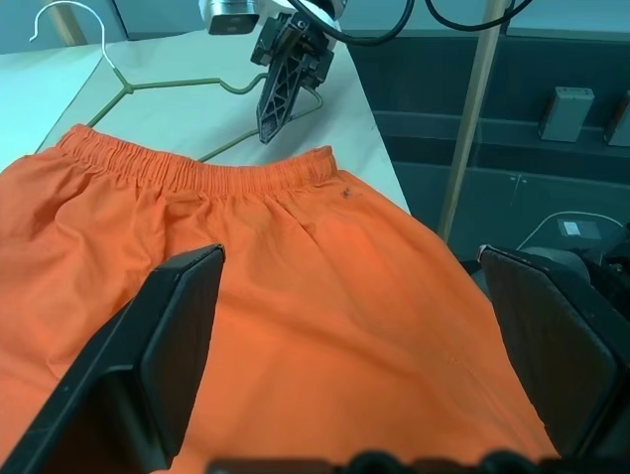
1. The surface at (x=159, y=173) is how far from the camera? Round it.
Maybe 14 inches.
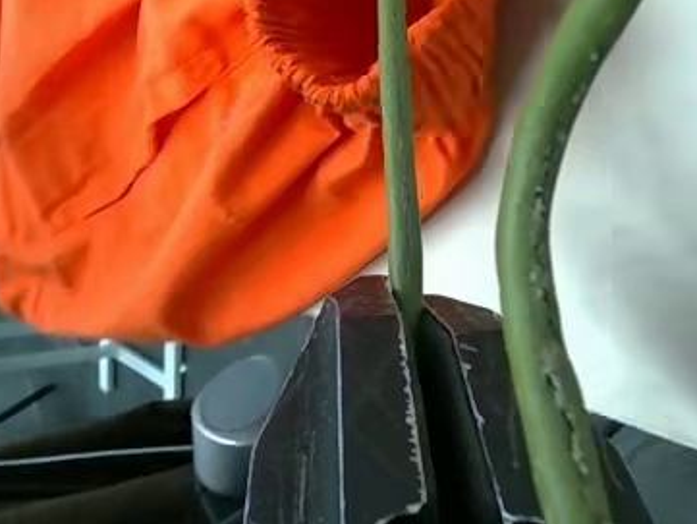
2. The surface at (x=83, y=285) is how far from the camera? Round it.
Maybe 12 inches.
